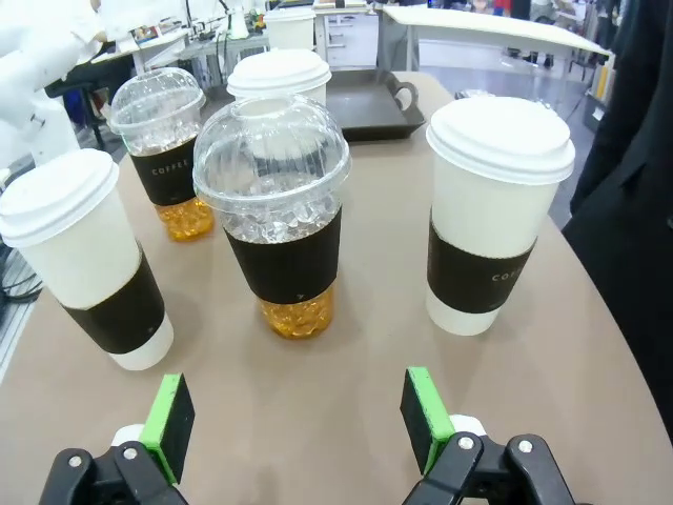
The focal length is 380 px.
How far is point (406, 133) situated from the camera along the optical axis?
52.4cm

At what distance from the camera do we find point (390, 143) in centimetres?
52.7

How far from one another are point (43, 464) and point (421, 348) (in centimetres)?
32.4

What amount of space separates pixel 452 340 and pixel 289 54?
11.05 inches

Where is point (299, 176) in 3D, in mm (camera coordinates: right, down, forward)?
(-19, -42, 183)

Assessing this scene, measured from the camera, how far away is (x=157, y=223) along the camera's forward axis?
0.42 m

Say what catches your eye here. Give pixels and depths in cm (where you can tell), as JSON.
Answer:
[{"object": "clear iced cup", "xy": [279, 210]}, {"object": "white cup", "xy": [496, 210], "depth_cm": 19.5}]

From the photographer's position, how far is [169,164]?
31.6cm

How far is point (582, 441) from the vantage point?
213 millimetres

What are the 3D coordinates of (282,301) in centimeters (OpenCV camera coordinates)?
(-3.7, 2.6, 25.3)

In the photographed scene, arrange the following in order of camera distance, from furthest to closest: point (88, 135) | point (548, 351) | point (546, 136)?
1. point (88, 135)
2. point (548, 351)
3. point (546, 136)

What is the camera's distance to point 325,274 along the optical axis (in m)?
0.25

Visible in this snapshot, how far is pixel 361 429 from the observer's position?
0.789 ft

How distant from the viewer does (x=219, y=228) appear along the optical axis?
405mm

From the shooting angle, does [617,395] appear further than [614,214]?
No

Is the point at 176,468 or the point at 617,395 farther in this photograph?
the point at 617,395

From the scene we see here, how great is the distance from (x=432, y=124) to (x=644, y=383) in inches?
10.78

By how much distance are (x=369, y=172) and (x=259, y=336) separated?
0.27m
